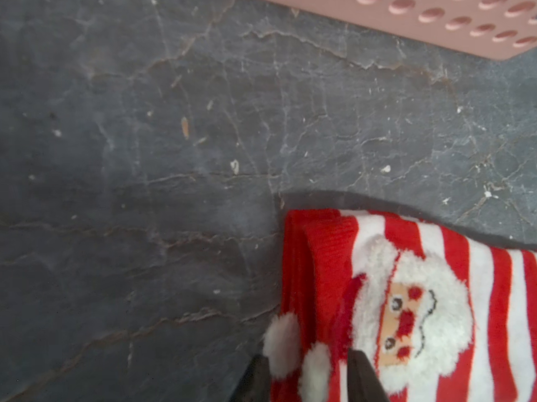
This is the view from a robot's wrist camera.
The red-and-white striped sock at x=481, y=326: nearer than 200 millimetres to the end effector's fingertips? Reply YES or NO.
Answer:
YES
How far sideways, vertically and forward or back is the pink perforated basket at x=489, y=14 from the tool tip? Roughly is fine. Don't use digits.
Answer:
right: seventy-five millimetres, up: one hundred five millimetres and forward: seventy-four millimetres
